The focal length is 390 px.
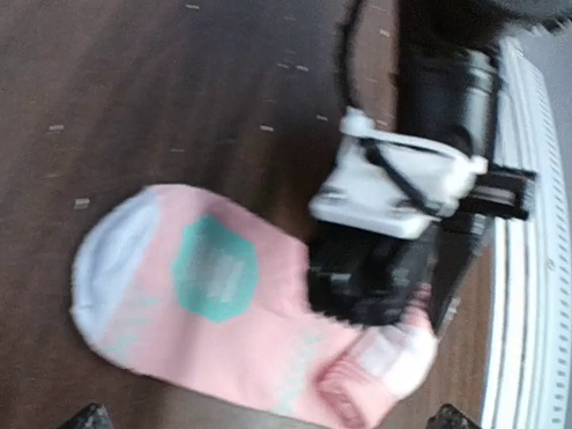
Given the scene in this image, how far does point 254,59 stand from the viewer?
0.252 meters

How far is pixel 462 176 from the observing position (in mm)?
137

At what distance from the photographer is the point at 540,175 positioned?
1.123 feet

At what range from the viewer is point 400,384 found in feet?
0.626

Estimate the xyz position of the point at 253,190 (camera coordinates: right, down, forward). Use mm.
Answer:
(-18, -14, 221)

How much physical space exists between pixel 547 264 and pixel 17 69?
444 millimetres

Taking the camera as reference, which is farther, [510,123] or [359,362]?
[510,123]

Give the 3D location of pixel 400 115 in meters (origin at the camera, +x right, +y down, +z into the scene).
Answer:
(0.055, -0.048, 0.179)

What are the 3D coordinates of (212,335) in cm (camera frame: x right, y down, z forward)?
(-3.7, 6.1, 18.8)

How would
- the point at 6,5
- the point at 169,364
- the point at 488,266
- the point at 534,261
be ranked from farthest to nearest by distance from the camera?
the point at 534,261
the point at 488,266
the point at 6,5
the point at 169,364

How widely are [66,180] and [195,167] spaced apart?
72 millimetres

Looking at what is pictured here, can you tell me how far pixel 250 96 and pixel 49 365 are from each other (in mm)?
194

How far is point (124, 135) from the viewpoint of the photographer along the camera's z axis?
203 millimetres

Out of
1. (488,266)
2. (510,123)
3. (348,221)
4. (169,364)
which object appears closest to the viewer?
(348,221)

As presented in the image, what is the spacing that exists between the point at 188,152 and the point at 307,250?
0.113 meters

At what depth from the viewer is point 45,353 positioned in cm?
15.4

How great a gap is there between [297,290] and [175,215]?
7.8 centimetres

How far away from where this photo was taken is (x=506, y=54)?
0.398 meters

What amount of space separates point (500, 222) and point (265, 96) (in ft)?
0.717

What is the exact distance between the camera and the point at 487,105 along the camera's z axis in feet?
0.526

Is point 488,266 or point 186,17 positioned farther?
point 488,266

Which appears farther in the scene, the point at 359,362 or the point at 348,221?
the point at 359,362

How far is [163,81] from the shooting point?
22.2 cm
